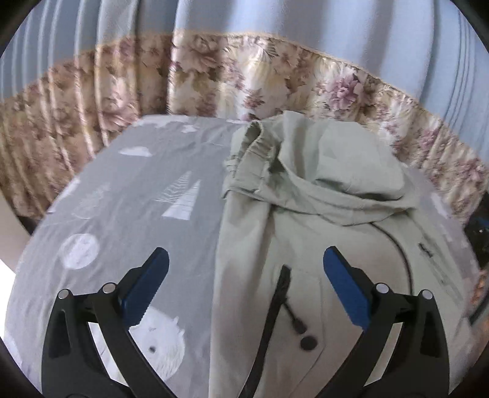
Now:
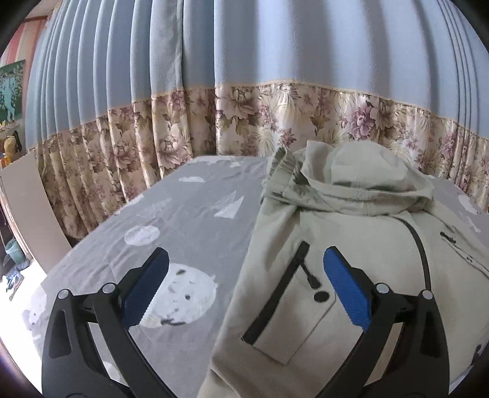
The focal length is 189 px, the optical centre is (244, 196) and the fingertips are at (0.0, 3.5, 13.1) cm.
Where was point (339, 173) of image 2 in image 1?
[327, 169]
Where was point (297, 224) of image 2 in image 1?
[273, 236]
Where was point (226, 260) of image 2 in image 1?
[187, 290]
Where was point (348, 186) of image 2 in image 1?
[338, 188]
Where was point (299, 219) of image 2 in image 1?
[274, 225]
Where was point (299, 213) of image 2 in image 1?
[274, 216]
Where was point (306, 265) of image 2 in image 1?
[289, 303]
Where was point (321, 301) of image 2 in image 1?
[310, 349]
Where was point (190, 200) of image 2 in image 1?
[133, 186]
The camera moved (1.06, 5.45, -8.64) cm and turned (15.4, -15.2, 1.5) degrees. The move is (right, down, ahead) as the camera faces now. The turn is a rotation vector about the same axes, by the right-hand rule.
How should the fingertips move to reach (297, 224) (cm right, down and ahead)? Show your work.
Same point in image 1: (273, 236)
Lens distortion: small
With the camera's turn undone = (273, 236) rotated by (-15.4, 15.2, -1.5) degrees = (337, 299)
Shift in y = 299 - 224 = 75 px
Pixels from centre = 299 - 196 = 103 px
Depth = (focal length * move down - pixels from centre * move ahead) / shift = (189 * 5.45 - 103 * (-8.64)) / 75 = (1030.05 - (-889.92)) / 75 = 1919.97 / 75 = 25.6 cm
Right of the camera: about 7.4 cm
Down from the camera: about 3.9 cm
From the fingertips = (right, down, depth) - fingertips = (7.4, 3.9, 25.6) - (0.0, 3.5, 13.1) = (7.4, 0.4, 12.5) cm
Would closing now pinch that exact spot? no
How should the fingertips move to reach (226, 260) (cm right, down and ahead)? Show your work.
Same point in image 1: (187, 290)
Lens distortion: too large to triangulate
Depth: about 22.3 cm
Right of the camera: about -2.3 cm
Down from the camera: about 7.8 cm
From the fingertips = (right, down, depth) - fingertips = (-2.3, 7.8, 22.3) - (0.0, 3.5, 13.1) = (-2.3, 4.3, 9.2) cm
Would closing now pinch that exact spot? no
